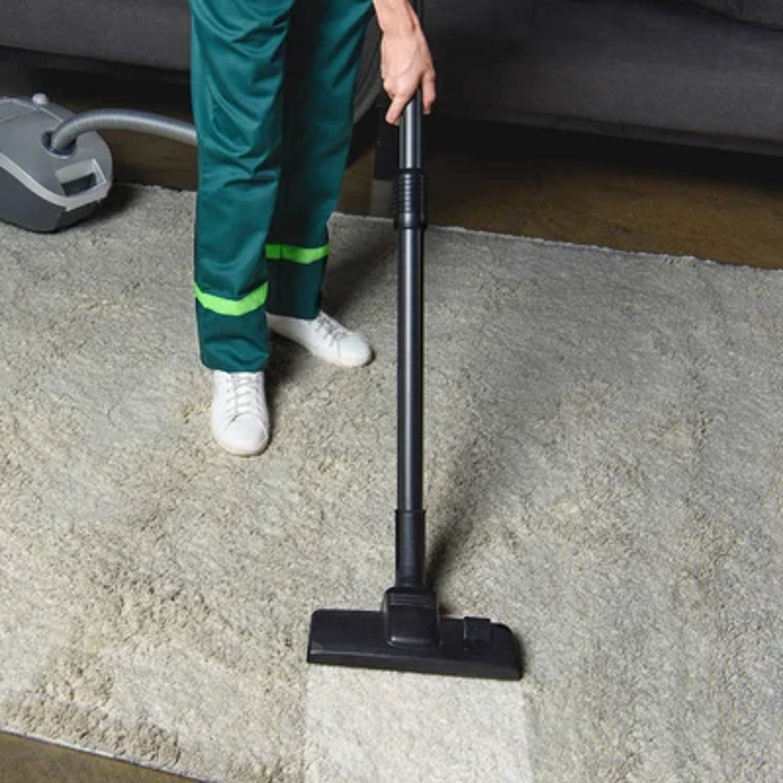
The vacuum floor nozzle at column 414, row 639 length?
Roughly 0.28 m.

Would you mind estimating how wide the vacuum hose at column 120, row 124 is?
Roughly 0.04 m.

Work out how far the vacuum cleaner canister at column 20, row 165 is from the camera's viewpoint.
Roughly 3.31 m.

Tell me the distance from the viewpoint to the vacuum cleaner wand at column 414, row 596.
Roughly 2.35 m.

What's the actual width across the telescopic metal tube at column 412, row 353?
Roughly 0.03 m.

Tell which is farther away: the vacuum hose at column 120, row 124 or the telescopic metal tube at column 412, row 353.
The vacuum hose.

